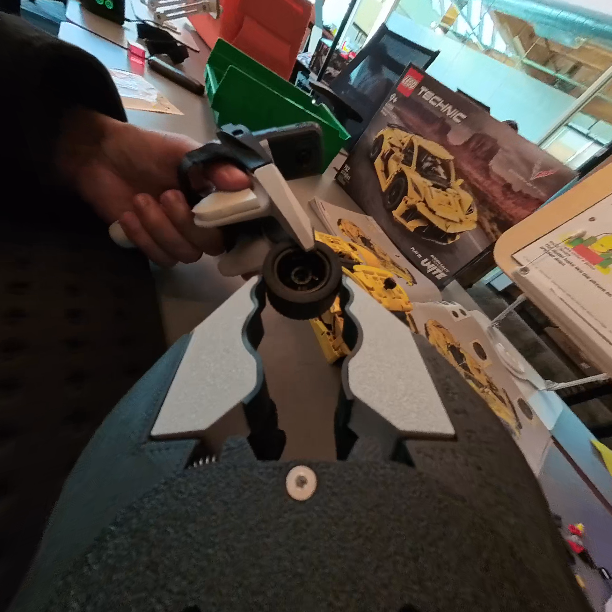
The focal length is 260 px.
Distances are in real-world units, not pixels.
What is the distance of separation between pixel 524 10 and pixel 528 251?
504.3 centimetres

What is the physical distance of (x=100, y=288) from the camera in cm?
17.5

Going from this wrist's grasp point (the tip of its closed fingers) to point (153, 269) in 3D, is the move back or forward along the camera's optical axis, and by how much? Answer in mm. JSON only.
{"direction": "forward", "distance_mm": 78}

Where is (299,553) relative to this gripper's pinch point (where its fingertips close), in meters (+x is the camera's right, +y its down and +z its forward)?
(0.000, 0.055, -0.111)

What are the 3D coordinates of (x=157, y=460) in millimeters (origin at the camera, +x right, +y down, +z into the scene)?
(-33, 34, 57)

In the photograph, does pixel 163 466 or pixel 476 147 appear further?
pixel 476 147

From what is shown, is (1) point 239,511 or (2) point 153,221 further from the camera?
(2) point 153,221

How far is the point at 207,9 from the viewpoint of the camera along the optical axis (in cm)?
74.5

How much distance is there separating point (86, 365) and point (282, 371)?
13.7 centimetres

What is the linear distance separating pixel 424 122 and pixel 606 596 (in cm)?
70.2

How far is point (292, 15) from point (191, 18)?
1.386 feet

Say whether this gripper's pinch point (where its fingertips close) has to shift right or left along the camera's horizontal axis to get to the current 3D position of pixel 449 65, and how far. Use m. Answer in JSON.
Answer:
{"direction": "right", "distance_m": 2.069}

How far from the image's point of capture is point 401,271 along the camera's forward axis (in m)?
0.479

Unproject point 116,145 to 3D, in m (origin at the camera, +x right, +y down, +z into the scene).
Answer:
(-0.127, -0.108, 0.172)

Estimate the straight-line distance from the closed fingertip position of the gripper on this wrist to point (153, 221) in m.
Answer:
0.118

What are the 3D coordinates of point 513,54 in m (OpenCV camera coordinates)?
(2.782, -3.374, 3.451)

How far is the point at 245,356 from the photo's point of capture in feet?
0.274

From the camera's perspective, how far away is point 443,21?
3837 mm

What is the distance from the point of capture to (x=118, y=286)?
18.3cm

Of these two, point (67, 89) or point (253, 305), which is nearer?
point (253, 305)

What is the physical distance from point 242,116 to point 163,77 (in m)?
0.206

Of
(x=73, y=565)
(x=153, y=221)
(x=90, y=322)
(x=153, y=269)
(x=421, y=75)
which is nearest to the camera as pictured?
(x=73, y=565)

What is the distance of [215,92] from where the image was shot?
0.459m

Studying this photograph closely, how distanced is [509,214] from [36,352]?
611 mm

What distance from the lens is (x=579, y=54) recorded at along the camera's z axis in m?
3.026

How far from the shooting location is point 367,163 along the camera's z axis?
0.602m

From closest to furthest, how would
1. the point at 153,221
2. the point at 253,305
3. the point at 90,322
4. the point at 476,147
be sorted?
the point at 253,305, the point at 90,322, the point at 153,221, the point at 476,147
